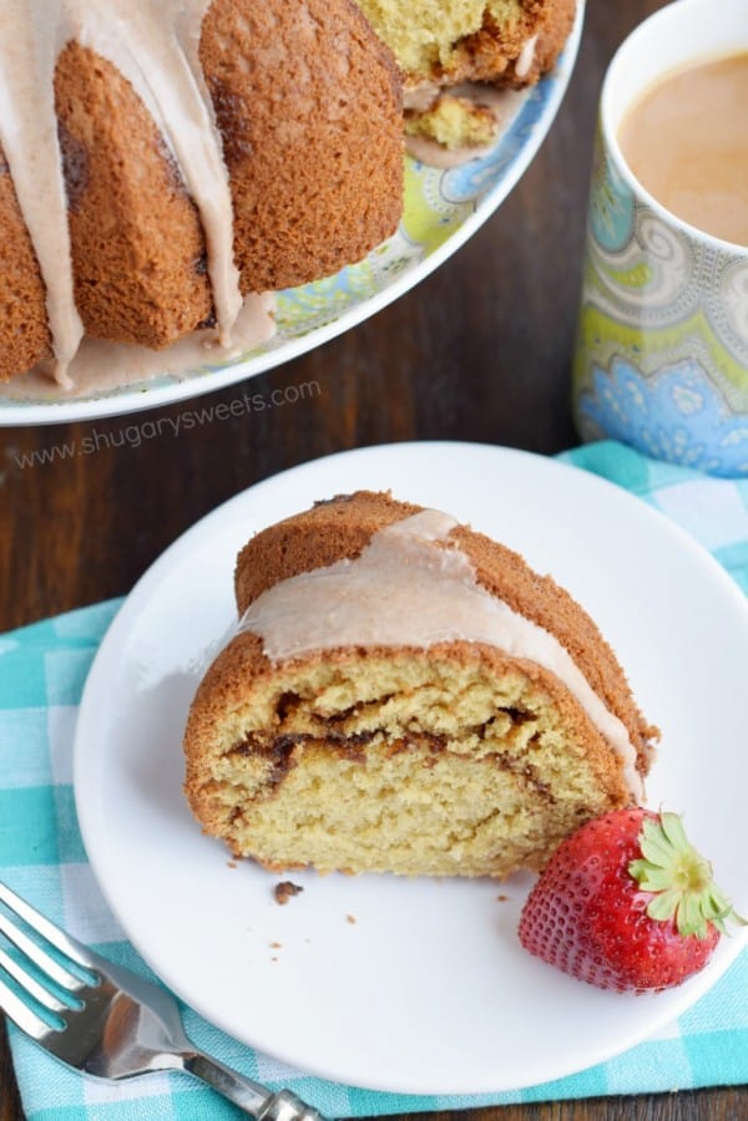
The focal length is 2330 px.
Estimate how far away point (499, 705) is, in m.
0.525
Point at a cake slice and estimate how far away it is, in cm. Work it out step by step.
Position in the image: (405, 701)
Edges: (207, 675), (652, 735)
Size in pixels = sqrt((652 - 207)**2 + (735 - 675)**2) = 449 px
True size ~ 10.3 cm
Depth = focal length * true size / size in pixels = 2330 * 10.3 / 449 = 53.4 cm
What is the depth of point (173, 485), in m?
0.646
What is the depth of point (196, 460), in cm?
65.1
